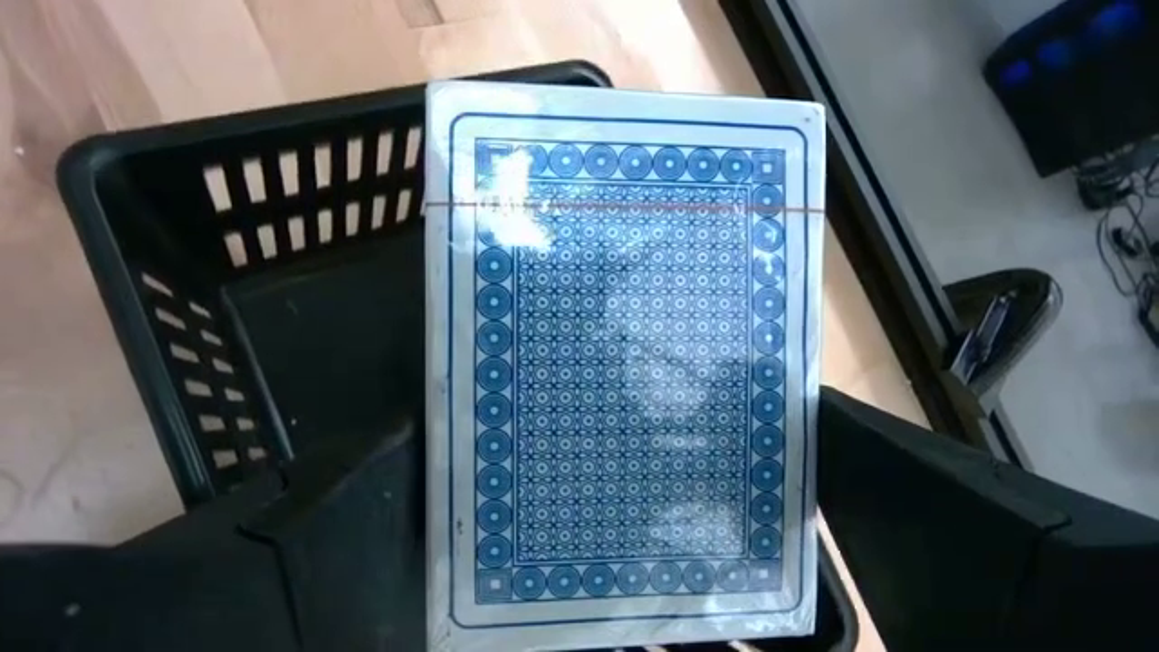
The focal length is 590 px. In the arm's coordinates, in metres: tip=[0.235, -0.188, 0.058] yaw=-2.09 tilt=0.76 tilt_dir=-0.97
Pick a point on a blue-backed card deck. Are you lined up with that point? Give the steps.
Blue-backed card deck: at (620, 345)
Where the gripper would land if it went straight down: (630, 420)
Error right in the image ~ -0.008 m
Error up in the image ~ 0.010 m
Image right, in the arm's axes = (cos(yaw), sin(yaw)) = (cos(-2.09), sin(-2.09)) = (-0.496, -0.868)
Image up, in the arm's axes = (-sin(yaw), cos(yaw)) = (0.868, -0.496)
Move = error right * image right + error up * image up = -0.008 * (-0.496, -0.868) + 0.010 * (0.868, -0.496) = (0.013, 0.002) m
Target = tip + move = (0.235, -0.188) + (0.013, 0.002) = (0.248, -0.186) m
Length of the move = sqrt(0.013**2 + 0.002**2) = 0.013 m
Lined up (within 0.02 m)? 0.013 < 0.02, so yes
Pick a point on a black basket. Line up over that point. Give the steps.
Black basket: at (274, 326)
Where the gripper would land if it went straight down: (630, 420)
Error right in the image ~ -0.068 m
Error up in the image ~ 0.030 m
Image right, in the arm's axes = (cos(yaw), sin(yaw)) = (cos(-2.09), sin(-2.09)) = (-0.496, -0.868)
Image up, in the arm's axes = (-sin(yaw), cos(yaw)) = (0.868, -0.496)
Move = error right * image right + error up * image up = -0.068 * (-0.496, -0.868) + 0.030 * (0.868, -0.496) = (0.060, 0.044) m
Target = tip + move = (0.235, -0.188) + (0.060, 0.044) = (0.295, -0.144) m
Length of the move = sqrt(0.060**2 + 0.044**2) = 0.074 m
Lined up before moving (within 0.02 m)? 0.074 >= 0.02, so no
